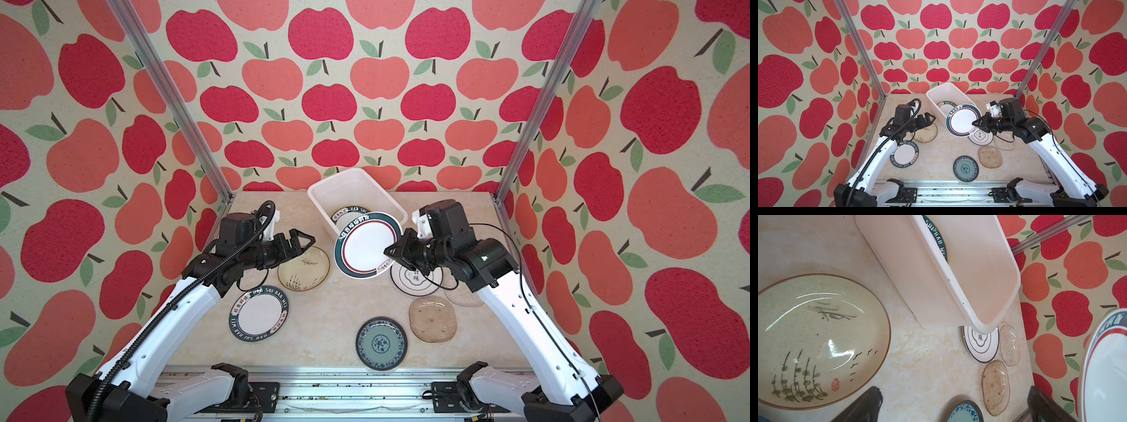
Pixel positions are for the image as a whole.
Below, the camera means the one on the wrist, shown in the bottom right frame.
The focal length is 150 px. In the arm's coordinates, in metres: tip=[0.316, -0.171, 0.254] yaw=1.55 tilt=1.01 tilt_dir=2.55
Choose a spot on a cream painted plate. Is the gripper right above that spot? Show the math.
Cream painted plate: pixel (809, 338)
Spot straight below the gripper: (865, 374)
Gap right in the image ≈ -0.079 m
Gap up in the image ≈ 0.049 m
Image right, in the arm's axes = (cos(yaw), sin(yaw)) = (cos(1.55), sin(1.55)) = (0.021, 1.000)
Image up, in the arm's axes = (-sin(yaw), cos(yaw)) = (-1.000, 0.021)
Move = gap right * image right + gap up * image up = -0.079 * (0.021, 1.000) + 0.049 * (-1.000, 0.021) = (-0.051, -0.078) m
Target = tip + move = (0.316, -0.171) + (-0.051, -0.078) = (0.265, -0.249) m
Distance to move = sqrt((-0.051)^2 + (-0.078)^2) = 0.093 m
Lined up (within 0.02 m)? 0.093 >= 0.02, so no
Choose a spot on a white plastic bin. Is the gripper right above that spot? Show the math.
White plastic bin: pixel (904, 263)
Spot straight below the gripper: (865, 374)
Gap right in the image ≈ 0.022 m
Gap up in the image ≈ 0.176 m
Image right, in the arm's axes = (cos(yaw), sin(yaw)) = (cos(1.55), sin(1.55)) = (0.021, 1.000)
Image up, in the arm's axes = (-sin(yaw), cos(yaw)) = (-1.000, 0.021)
Move = gap right * image right + gap up * image up = 0.022 * (0.021, 1.000) + 0.176 * (-1.000, 0.021) = (-0.176, 0.026) m
Target = tip + move = (0.316, -0.171) + (-0.176, 0.026) = (0.140, -0.145) m
Distance to move = sqrt((-0.176)^2 + 0.026^2) = 0.178 m
Lined up (within 0.02 m)? 0.178 >= 0.02, so no
